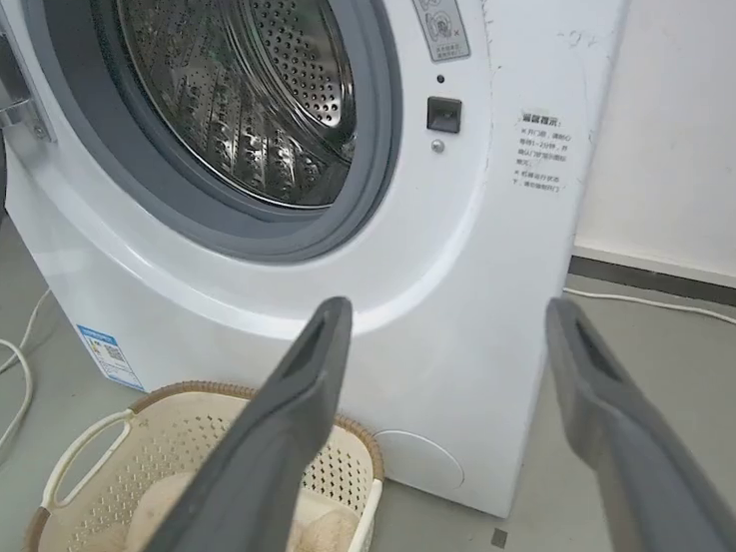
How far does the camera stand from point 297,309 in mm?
503

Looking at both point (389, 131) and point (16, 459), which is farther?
point (16, 459)

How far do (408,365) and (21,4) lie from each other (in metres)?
0.444

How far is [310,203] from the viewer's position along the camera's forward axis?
1.687 ft

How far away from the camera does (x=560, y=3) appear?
0.237m

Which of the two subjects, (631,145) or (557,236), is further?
(631,145)

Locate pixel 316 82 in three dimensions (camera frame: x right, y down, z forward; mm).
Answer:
(-45, -170, 442)

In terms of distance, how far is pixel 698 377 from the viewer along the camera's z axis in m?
0.700

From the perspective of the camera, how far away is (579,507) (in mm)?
573

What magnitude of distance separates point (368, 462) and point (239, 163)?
1.125 feet

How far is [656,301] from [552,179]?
0.690 metres

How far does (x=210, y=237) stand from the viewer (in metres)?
0.498

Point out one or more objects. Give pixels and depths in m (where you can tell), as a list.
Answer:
- washing machine (437, 367): 0.433 m
- cream-beige plush laundry (318, 543): 0.512 m
- basket (139, 428): 0.568 m
- looped cable (30, 390)

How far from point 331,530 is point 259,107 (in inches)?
17.39

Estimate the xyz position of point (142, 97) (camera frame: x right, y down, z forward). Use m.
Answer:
(-0.231, -0.184, 0.538)

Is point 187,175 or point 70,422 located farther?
point 70,422

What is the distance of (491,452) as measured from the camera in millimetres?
473

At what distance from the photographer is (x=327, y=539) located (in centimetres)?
51.7
